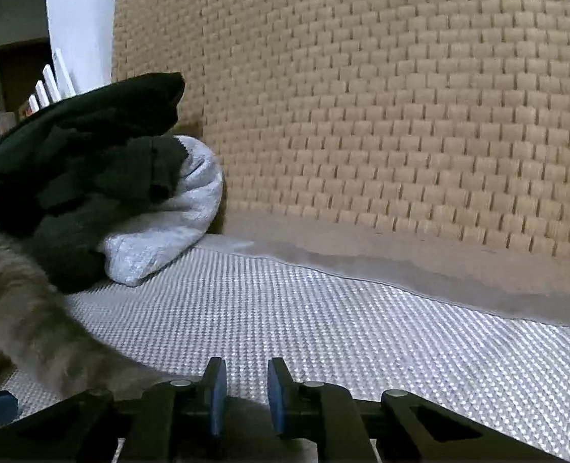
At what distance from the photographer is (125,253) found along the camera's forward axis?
0.31 m

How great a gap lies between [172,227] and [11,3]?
141.73 inches

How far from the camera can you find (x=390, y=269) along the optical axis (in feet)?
0.77

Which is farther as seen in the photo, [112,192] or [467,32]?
[112,192]

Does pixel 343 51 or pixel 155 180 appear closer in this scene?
pixel 343 51

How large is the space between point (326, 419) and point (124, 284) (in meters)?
0.26

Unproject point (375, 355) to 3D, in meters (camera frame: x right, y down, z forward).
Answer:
(0.042, 0.056, 0.165)

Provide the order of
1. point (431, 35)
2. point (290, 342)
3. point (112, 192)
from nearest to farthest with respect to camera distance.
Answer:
point (290, 342) → point (431, 35) → point (112, 192)

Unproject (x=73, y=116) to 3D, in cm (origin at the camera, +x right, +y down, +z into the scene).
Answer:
(-19.2, -11.4, 30.5)

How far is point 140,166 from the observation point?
0.32m

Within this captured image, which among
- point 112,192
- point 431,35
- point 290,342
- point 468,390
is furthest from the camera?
point 112,192

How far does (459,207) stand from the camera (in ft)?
0.78

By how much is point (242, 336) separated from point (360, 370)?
0.220 ft

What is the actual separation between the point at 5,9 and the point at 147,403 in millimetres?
3803

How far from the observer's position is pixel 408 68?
0.24 m

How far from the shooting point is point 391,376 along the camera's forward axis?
0.496 feet

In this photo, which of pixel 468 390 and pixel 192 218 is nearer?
pixel 468 390

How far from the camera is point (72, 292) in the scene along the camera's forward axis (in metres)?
0.30

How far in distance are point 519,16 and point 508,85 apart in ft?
0.18

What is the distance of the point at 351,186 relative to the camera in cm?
27.6

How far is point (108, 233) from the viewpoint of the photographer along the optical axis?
32.0 centimetres

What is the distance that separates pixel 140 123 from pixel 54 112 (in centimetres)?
8.7

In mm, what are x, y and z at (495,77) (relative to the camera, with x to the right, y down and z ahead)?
(142, -107, 213)
